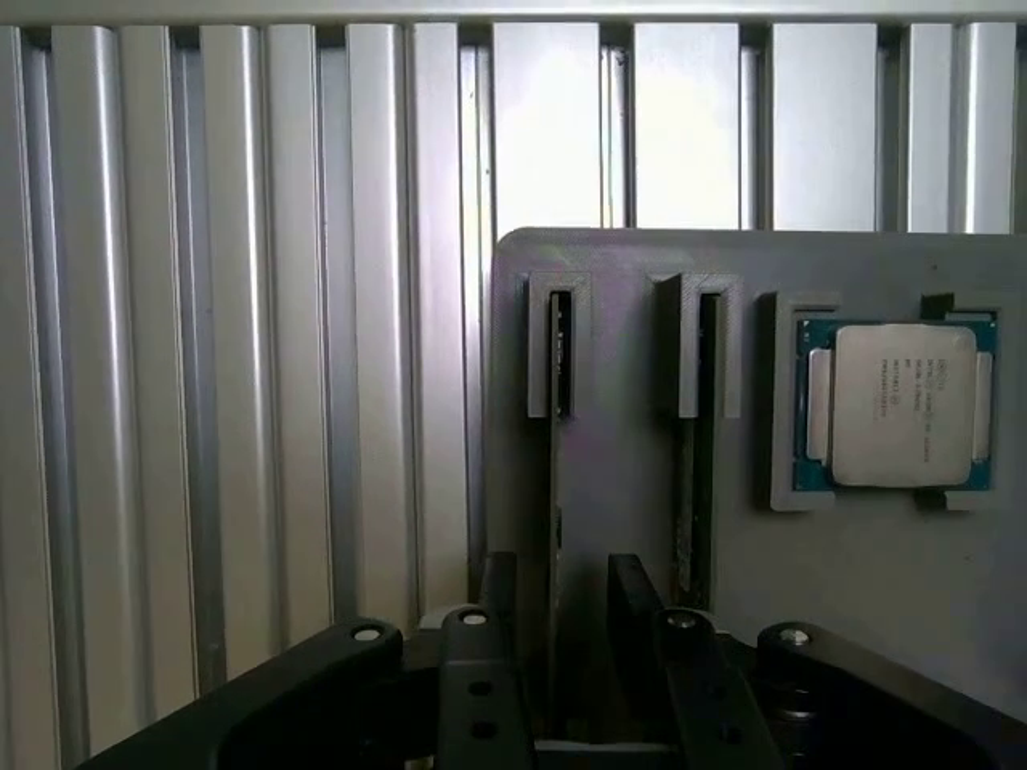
From the image, the width of the processor chip near [904, 376] is estimated at 0.04 meters.
Seen from the camera, the processor chip near [904, 376] lies at a depth of 0.16 meters.
